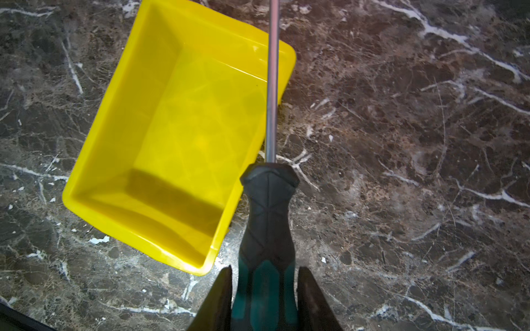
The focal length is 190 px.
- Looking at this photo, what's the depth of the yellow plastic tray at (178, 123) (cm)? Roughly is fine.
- Approximately 27 centimetres.
